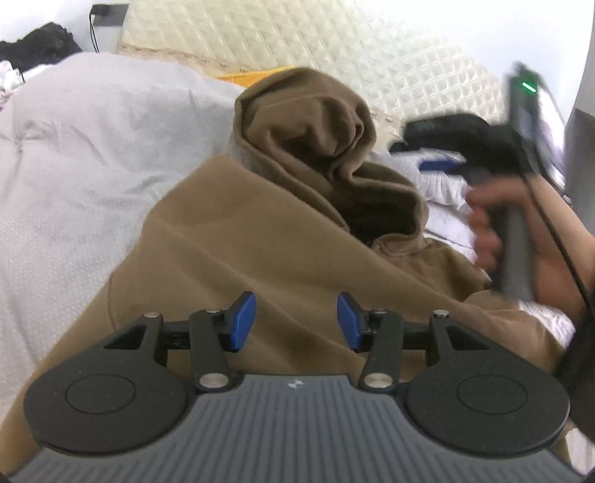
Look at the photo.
does the spot at pixel column 496, row 138 sit further than 13 centimeters away from the lens
Answer in JSON.
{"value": true}
What's the range from the camera to the spot at pixel column 407, row 338? Measure in centimeters. Answer in JSON.
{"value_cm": 9.4}
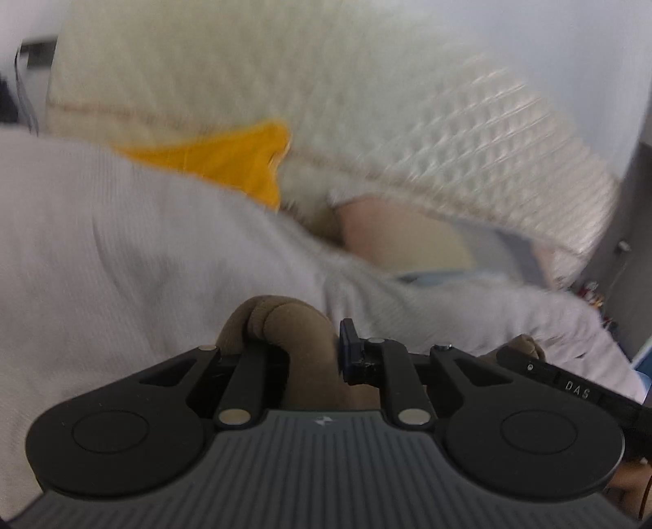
does the spot at pixel column 570, row 302 sit further than 100 centimeters away from the lens
Answer in JSON.
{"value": false}
What's the range from the camera to the spot at pixel column 286, row 418? Measure in centimeters. Answer in JSON.
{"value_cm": 6.0}
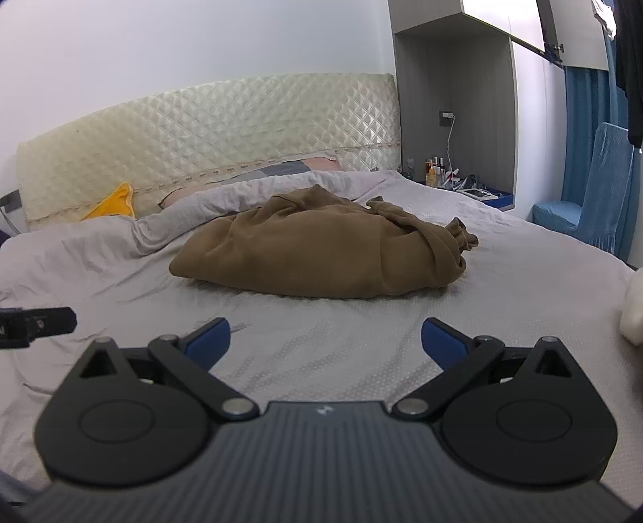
does the spot at pixel column 211, row 307 sit further than 20 centimeters away from the lens
Answer in JSON.
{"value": true}
What's the range from the camera to the spot at pixel column 225, row 316? Measure in centimeters. Answer in JSON.
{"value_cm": 48.0}
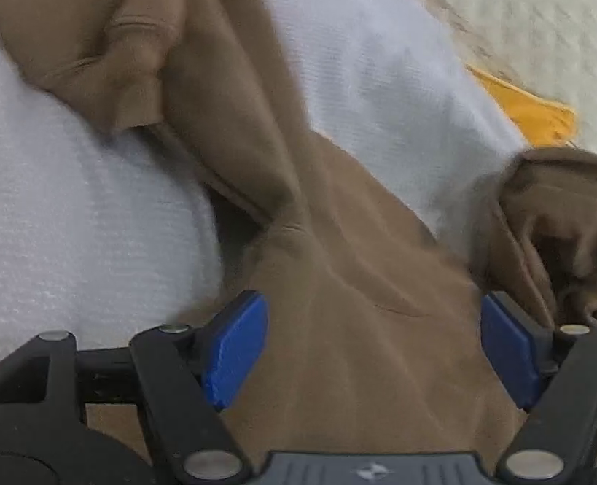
does the spot at pixel column 497, row 53 sit further than 180 centimeters away from the lens
Answer in JSON.
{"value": false}
What's the range from the camera to the spot at pixel column 348, row 348? Measure in centimeters. Answer in JSON.
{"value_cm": 33.7}
